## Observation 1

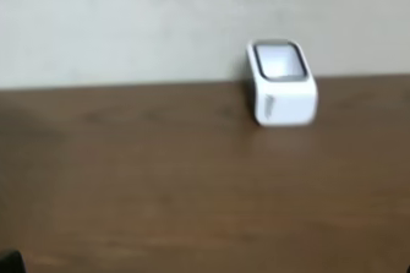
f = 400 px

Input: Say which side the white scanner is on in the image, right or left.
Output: right
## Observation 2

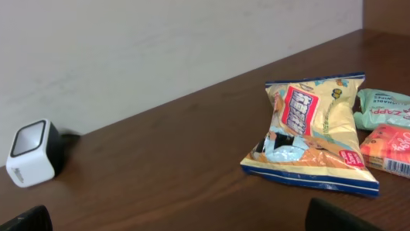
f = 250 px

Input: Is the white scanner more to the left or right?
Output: left
